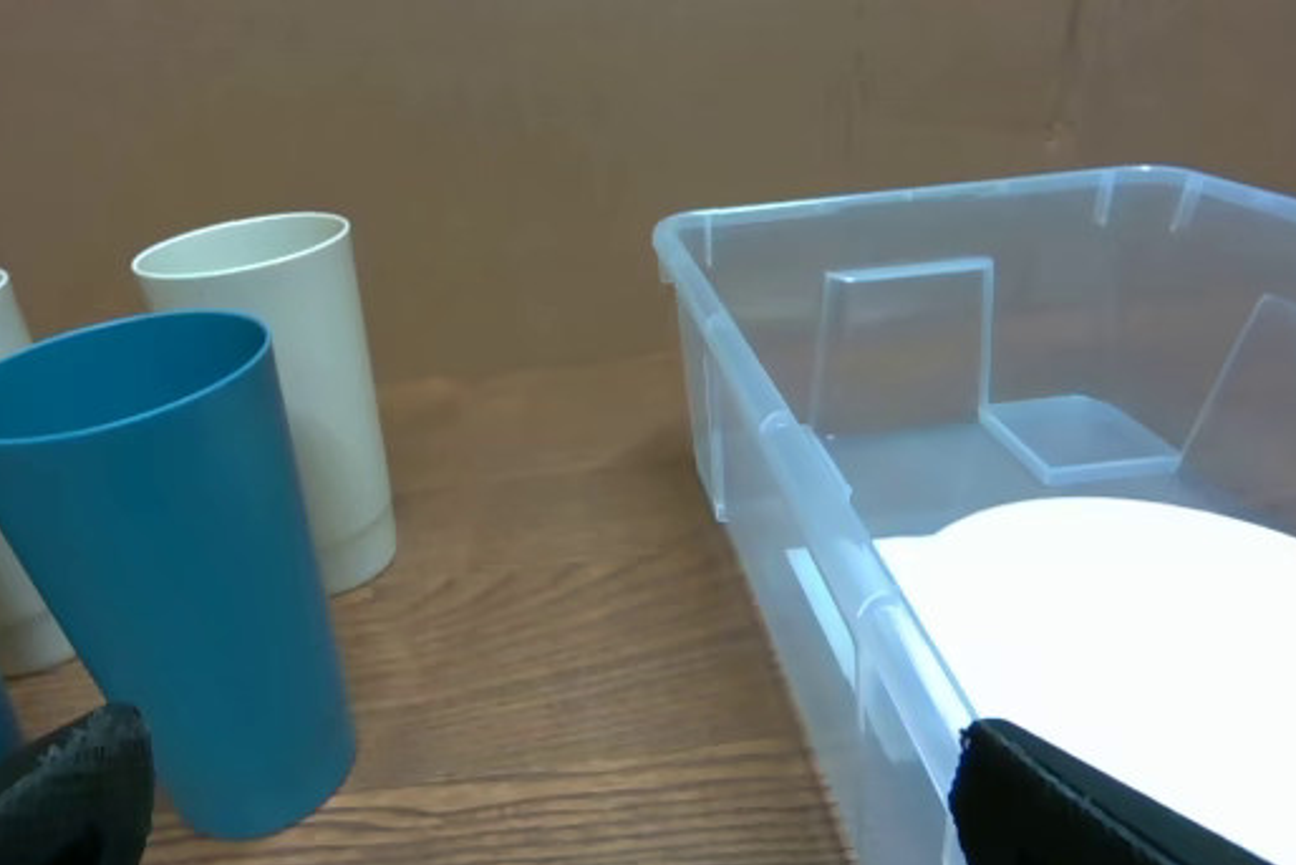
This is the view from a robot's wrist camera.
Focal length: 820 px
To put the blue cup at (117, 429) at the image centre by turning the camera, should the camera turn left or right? left
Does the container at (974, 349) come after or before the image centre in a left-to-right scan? after
